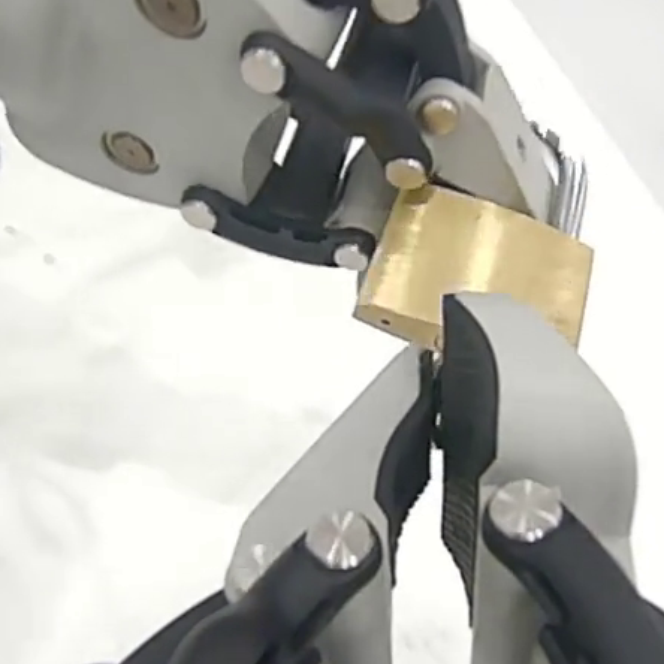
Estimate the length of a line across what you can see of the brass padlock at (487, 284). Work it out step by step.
Physical span: about 4.5 cm
Edges: (376, 250), (583, 314)
Apparent span = sqrt((583 - 376)^2 + (314 - 250)^2) = 217 px
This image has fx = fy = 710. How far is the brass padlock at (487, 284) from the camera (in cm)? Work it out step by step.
Depth = focal length * physical span / apparent span = 710 * 4.5 / 217 = 14.7 cm
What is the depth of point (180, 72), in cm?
12.6
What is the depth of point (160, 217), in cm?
36.5
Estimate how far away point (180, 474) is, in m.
0.32
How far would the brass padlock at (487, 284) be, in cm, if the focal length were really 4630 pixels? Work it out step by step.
Depth = focal length * physical span / apparent span = 4630 * 4.5 / 217 = 96.0 cm
